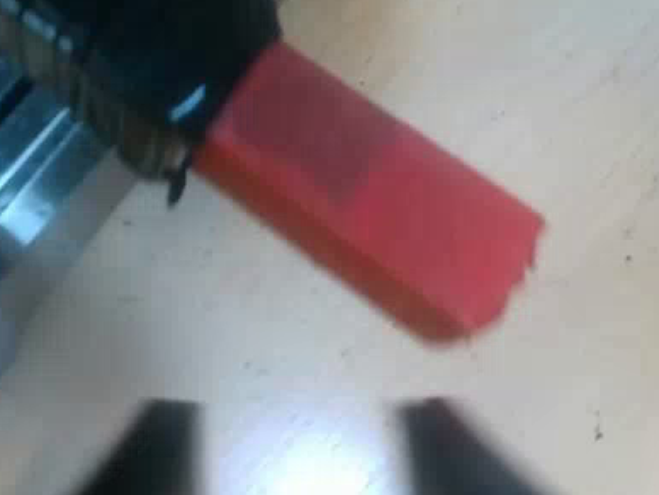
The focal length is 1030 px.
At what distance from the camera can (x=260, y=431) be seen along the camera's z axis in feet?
1.052

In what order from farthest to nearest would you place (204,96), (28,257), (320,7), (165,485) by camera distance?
(320,7), (28,257), (204,96), (165,485)

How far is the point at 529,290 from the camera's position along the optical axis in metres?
0.350

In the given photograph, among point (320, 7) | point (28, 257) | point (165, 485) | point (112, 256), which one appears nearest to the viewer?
point (165, 485)

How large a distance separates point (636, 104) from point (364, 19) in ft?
0.336

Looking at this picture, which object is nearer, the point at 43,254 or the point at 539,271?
the point at 43,254

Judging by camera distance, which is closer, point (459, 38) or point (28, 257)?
point (28, 257)

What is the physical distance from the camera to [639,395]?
347 millimetres

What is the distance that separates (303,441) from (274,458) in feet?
0.035

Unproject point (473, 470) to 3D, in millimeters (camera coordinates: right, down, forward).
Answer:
(14, 22, 103)

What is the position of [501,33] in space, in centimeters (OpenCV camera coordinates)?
(6.2, -7.8, 37.7)

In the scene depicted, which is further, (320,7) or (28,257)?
(320,7)

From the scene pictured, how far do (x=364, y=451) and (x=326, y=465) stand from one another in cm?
1.3

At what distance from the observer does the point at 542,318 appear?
1.143 feet

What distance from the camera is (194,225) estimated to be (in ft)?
1.098

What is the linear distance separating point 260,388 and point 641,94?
0.176 m

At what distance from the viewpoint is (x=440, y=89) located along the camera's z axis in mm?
366

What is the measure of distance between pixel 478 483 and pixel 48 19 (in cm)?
8.4

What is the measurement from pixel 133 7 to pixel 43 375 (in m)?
0.199

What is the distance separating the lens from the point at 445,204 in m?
0.143

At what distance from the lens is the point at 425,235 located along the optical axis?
0.465ft

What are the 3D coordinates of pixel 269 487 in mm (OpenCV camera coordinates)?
(-19, 73, 316)

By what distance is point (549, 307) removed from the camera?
0.350 m
